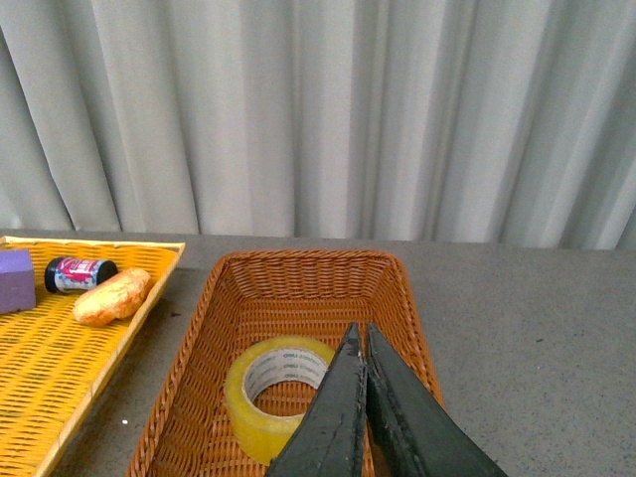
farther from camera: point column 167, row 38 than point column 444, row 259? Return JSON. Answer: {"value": false}
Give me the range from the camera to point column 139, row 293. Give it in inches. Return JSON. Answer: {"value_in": 19.3}
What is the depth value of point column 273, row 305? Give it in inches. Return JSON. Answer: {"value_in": 20.5}
